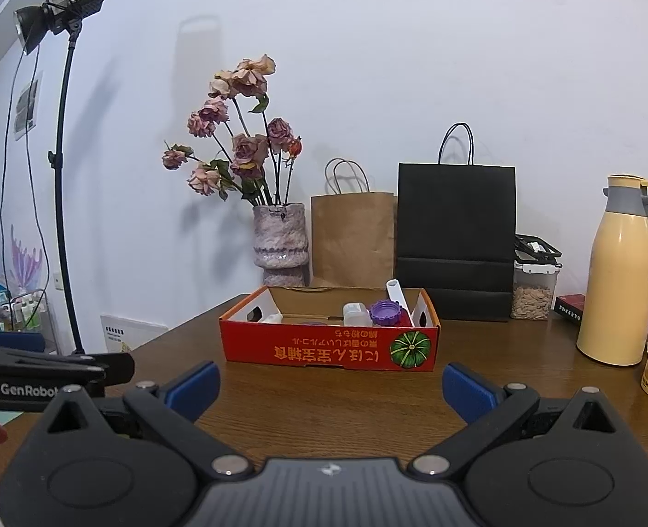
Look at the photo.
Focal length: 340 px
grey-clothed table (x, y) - not in frame
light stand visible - yes
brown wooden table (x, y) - x=332, y=402
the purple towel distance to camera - purple towel not found
